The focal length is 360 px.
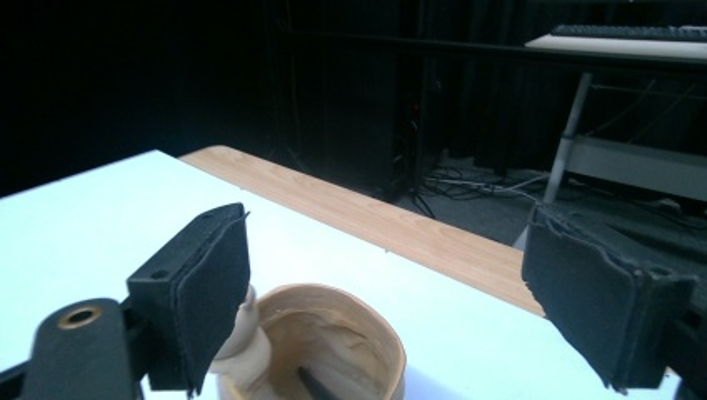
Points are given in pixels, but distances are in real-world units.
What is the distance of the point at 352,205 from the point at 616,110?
1.551 meters

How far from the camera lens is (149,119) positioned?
3.601 ft

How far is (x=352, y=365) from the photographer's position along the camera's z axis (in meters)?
0.186

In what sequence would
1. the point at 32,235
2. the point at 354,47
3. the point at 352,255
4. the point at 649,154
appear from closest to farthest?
the point at 352,255
the point at 32,235
the point at 354,47
the point at 649,154

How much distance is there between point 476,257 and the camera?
341 mm

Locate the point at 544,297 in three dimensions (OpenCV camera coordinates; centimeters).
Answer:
(4.6, 2.3, 8.6)

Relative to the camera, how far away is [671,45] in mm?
913

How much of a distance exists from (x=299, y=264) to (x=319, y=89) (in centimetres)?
117.7

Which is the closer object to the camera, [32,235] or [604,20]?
[32,235]

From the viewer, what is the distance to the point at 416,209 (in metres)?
1.672

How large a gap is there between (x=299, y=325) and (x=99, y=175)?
41.4 centimetres

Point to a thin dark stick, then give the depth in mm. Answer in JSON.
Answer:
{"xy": [314, 382], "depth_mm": 195}

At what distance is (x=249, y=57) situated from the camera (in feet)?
4.408

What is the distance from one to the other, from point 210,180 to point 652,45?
1.116m

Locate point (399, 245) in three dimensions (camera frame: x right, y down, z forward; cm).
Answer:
(4.6, 4.5, 35.8)

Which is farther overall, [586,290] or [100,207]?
[100,207]

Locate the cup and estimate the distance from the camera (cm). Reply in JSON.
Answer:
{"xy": [332, 342], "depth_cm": 18.6}

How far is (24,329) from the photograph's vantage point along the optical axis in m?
0.250

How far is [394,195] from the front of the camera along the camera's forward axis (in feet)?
5.522
